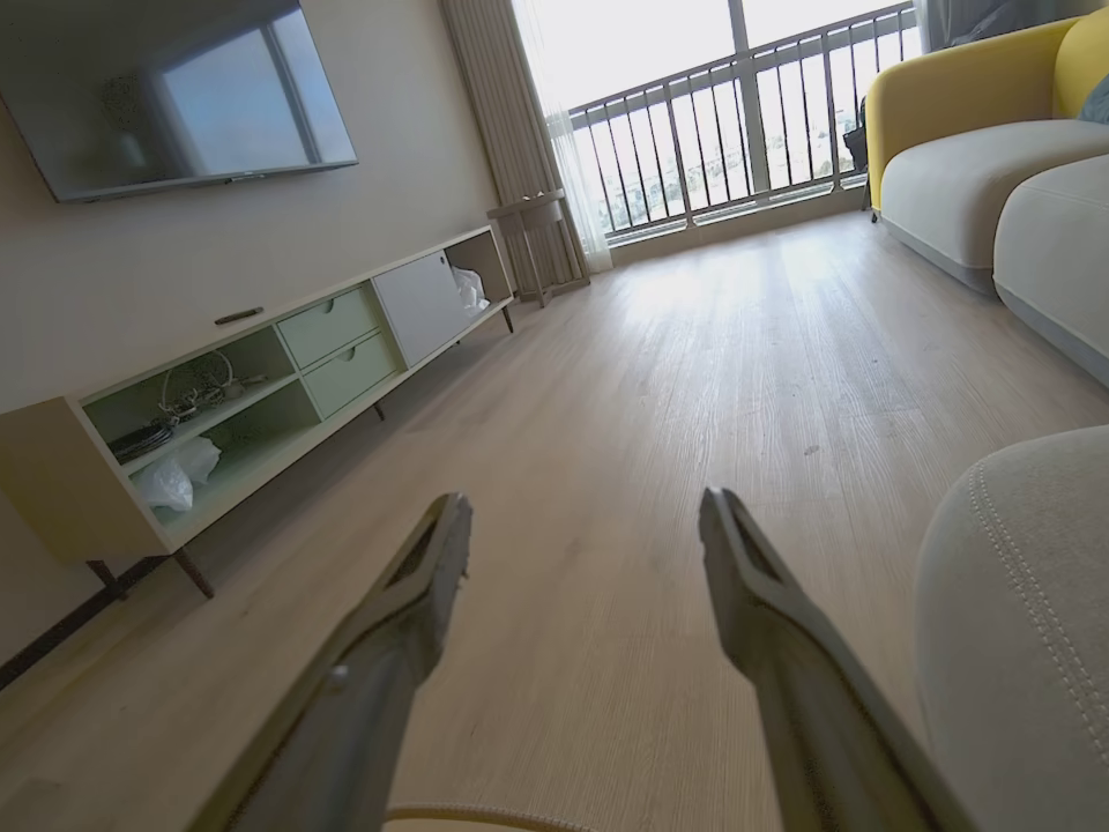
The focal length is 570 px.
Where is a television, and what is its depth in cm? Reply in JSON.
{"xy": [168, 94], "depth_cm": 148.8}
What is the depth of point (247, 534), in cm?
145.9
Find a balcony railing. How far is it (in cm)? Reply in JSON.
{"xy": [743, 119], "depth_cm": 300.8}
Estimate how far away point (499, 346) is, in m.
2.46
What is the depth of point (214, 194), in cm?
165.3
